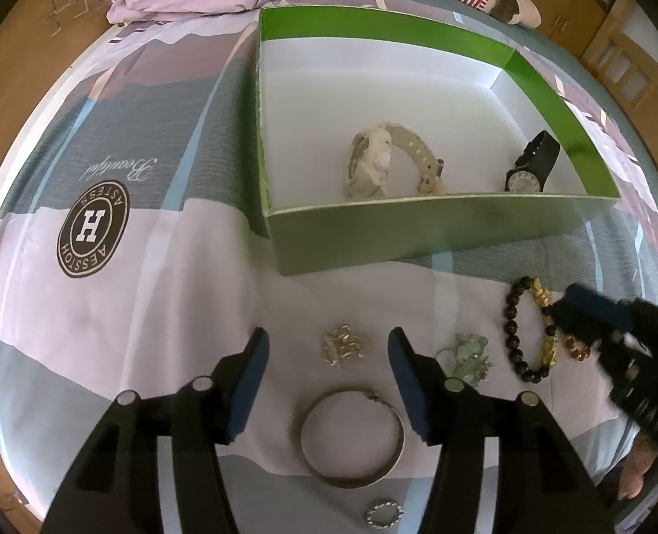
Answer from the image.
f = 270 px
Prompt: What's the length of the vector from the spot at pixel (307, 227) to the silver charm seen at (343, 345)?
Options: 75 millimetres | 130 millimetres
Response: 75 millimetres

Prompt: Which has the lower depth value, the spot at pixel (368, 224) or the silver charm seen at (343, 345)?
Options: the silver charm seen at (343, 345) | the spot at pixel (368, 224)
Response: the spot at pixel (368, 224)

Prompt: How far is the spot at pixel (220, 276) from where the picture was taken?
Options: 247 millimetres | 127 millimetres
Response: 127 millimetres

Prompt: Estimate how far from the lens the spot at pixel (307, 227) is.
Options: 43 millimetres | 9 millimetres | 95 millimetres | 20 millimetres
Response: 95 millimetres

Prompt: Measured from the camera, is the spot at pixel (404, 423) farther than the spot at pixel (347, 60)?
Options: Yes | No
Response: No

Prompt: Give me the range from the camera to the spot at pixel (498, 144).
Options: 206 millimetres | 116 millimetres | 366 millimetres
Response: 206 millimetres

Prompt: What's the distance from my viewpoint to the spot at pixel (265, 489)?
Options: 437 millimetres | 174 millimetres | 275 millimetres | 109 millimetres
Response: 109 millimetres

